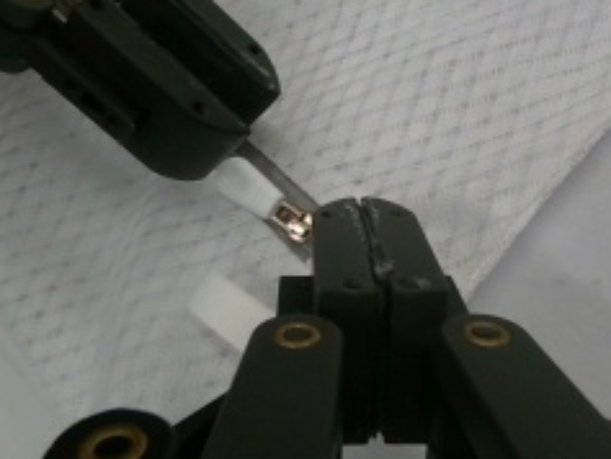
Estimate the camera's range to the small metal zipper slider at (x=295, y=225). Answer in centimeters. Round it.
13 centimeters.
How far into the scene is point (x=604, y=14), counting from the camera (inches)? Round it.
6 inches.
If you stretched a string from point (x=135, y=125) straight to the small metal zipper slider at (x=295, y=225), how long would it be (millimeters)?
42 millimeters.
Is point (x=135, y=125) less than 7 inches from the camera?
Yes.
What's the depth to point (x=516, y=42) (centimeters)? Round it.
15 centimeters.
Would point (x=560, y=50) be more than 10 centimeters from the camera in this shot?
Yes.
